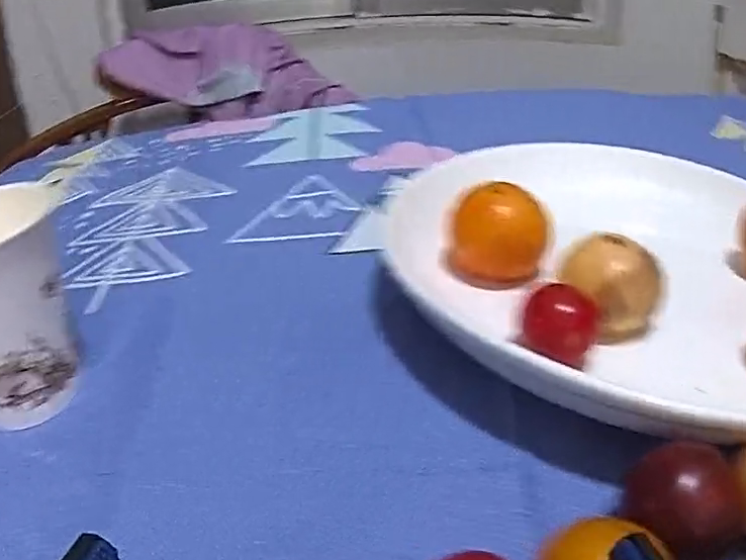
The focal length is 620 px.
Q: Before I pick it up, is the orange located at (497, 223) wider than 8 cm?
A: no
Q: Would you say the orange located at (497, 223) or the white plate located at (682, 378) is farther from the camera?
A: The orange.
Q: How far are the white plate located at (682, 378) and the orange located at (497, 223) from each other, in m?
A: My estimate is 0.100 m.
